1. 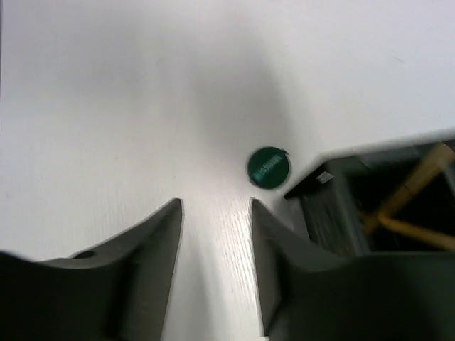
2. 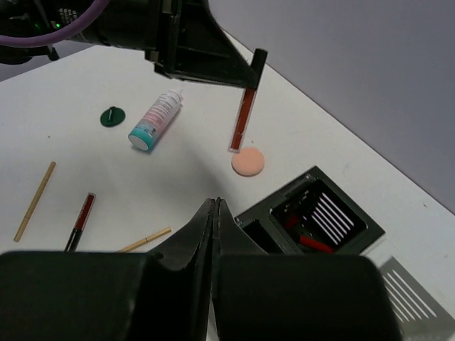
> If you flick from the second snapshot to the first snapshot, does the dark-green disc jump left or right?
Right.
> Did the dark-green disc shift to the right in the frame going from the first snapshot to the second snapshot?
No.
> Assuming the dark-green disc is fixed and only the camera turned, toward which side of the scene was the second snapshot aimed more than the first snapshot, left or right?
Right.
